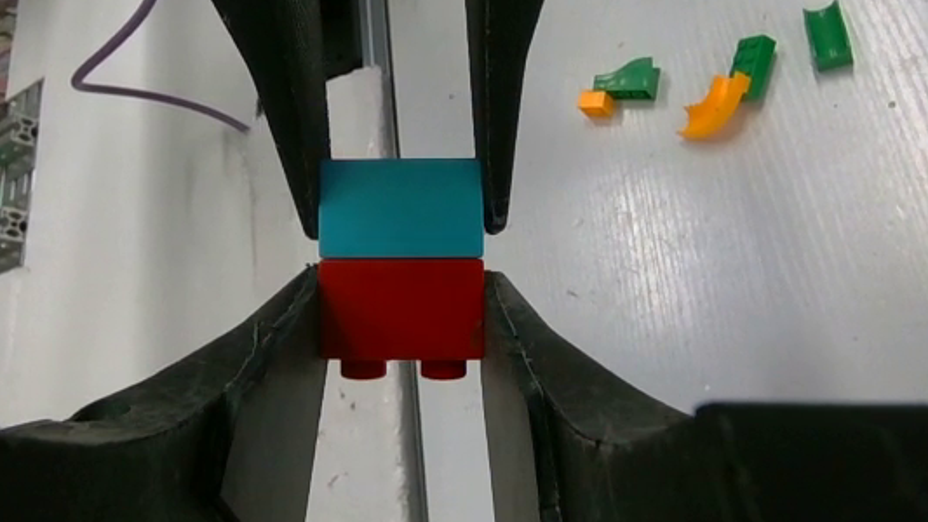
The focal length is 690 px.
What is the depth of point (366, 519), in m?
0.418
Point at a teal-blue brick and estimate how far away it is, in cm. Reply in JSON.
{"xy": [385, 207], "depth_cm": 13.0}
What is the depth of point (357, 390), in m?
0.445
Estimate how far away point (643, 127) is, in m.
0.382
